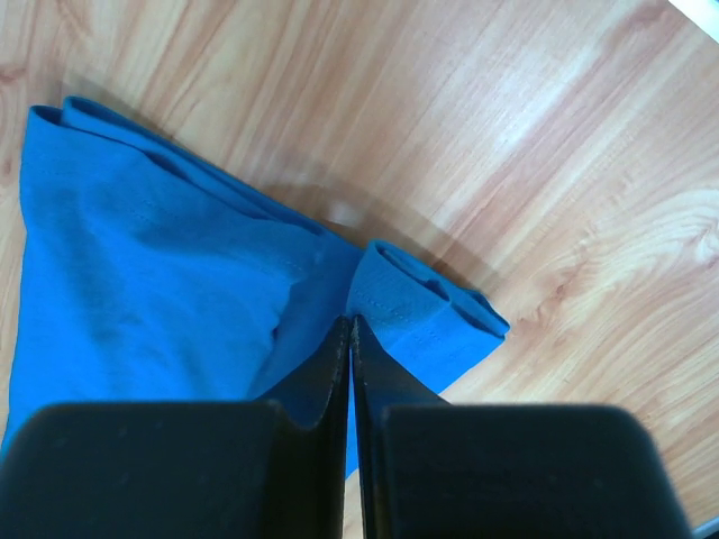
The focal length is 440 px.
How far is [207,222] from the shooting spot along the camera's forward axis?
0.176m

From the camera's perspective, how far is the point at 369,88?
0.512ft

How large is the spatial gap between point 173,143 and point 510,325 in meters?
0.167

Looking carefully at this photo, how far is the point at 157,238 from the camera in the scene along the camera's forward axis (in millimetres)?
177

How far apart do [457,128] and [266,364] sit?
0.447ft

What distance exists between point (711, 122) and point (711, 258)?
60 mm

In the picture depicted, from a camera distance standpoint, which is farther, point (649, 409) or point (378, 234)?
point (649, 409)

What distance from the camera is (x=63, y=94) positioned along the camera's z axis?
161 mm

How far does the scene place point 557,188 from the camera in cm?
17.2

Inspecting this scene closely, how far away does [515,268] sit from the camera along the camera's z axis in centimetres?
19.0

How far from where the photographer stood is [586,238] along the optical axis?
182 mm

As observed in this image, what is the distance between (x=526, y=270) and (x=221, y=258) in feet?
0.427

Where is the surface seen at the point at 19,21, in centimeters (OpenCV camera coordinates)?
(-11.6, -8.5, 14.9)

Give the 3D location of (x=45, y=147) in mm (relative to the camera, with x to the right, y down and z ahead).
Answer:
(-114, -44, 158)

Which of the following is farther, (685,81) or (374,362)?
(685,81)

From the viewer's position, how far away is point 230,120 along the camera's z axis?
0.536ft

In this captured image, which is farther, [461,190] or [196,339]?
[196,339]

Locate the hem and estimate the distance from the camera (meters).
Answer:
[464, 304], 0.183 meters
